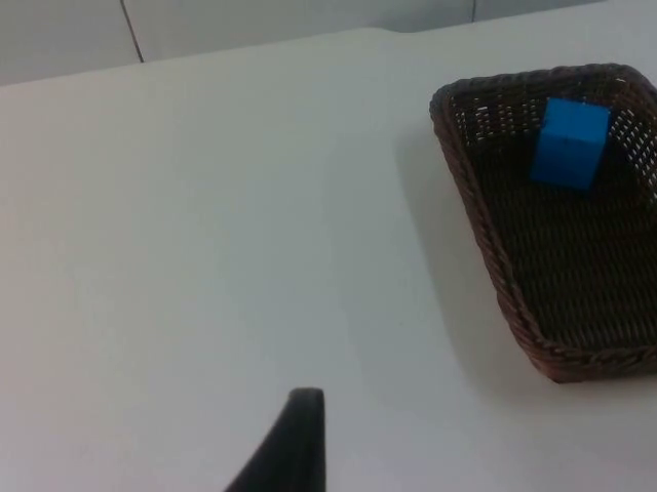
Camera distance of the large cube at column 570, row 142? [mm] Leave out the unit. 501
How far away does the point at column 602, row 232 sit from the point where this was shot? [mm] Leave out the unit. 510
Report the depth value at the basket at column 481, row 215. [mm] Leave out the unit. 450
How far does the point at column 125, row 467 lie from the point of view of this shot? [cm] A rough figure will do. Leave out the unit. 42
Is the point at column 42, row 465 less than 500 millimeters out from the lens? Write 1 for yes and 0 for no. 1
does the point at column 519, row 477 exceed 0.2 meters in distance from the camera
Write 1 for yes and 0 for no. 1
